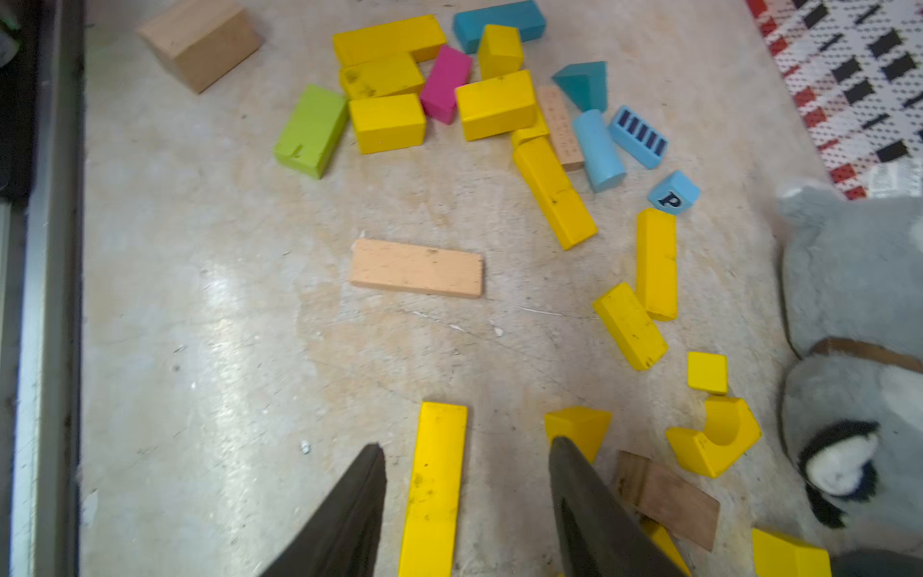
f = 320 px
Viewed upside down, would the yellow block @ (428, 545) look lower in the photo than the plush dog?
no
Going left to right through the image, is the yellow block @ (428, 545) the first of the plush dog and the yellow block @ (428, 545) you would count?
yes
Splitting the image down the middle, would the left piece hold less or more of the plush dog than the right piece?
less
